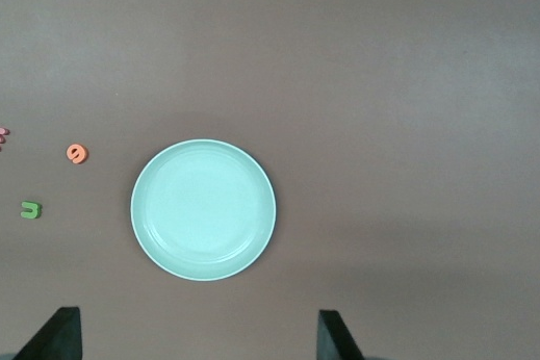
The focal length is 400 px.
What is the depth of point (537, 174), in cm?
55.6
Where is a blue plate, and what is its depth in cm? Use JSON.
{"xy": [202, 211], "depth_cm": 56.9}
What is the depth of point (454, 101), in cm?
54.7
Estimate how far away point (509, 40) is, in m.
0.535
